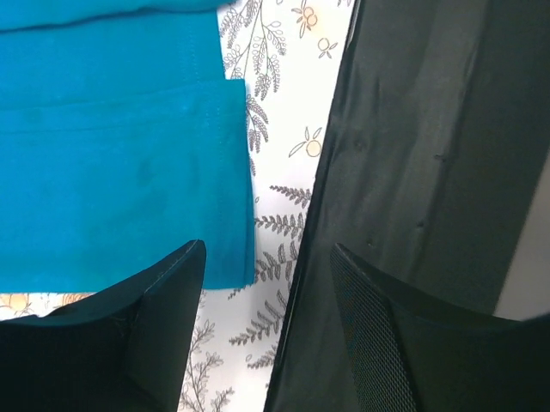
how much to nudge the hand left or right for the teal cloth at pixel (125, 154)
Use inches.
Left 2.9 inches
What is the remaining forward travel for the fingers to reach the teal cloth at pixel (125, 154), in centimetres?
5.0 centimetres
